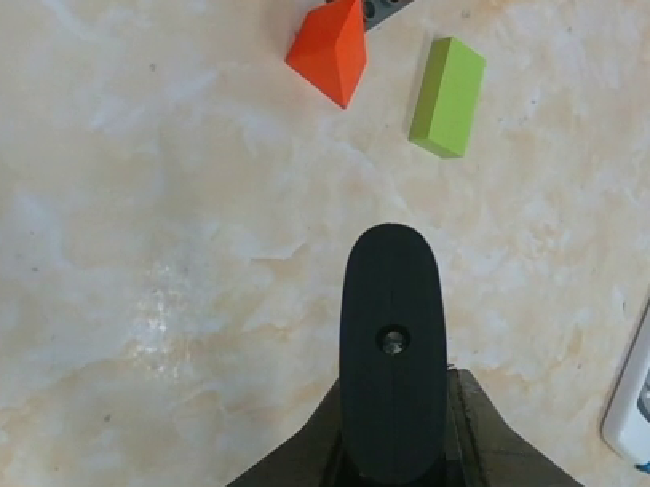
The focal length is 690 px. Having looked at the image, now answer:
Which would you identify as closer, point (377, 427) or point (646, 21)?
point (377, 427)

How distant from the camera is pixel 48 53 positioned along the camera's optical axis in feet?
0.775

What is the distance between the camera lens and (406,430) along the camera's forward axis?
8.8cm

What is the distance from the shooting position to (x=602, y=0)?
411 millimetres

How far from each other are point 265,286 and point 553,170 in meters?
0.197

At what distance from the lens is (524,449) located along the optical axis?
10.3 cm

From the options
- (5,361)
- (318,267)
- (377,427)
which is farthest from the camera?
(318,267)

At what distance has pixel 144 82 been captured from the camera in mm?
254

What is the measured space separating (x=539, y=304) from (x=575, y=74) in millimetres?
137

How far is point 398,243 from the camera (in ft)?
0.321

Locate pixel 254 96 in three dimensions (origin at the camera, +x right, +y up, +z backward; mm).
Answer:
(-26, 57, -279)

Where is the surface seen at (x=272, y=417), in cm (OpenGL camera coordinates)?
(-2.1, -7.3, -28.7)

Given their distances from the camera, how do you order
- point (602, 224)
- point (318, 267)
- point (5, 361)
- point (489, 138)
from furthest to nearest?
1. point (602, 224)
2. point (489, 138)
3. point (318, 267)
4. point (5, 361)

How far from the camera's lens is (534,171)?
14.95 inches

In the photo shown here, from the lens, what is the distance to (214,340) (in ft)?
0.891

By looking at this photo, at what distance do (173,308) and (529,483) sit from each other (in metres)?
0.191

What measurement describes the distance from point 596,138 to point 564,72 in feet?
0.161

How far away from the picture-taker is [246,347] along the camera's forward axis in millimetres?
280

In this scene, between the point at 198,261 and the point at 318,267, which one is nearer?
the point at 198,261

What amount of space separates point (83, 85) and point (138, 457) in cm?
13.1

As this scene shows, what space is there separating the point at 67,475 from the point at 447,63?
231mm

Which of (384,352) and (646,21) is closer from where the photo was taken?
(384,352)

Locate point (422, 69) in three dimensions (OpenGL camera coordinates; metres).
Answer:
(0.047, 0.082, -0.329)
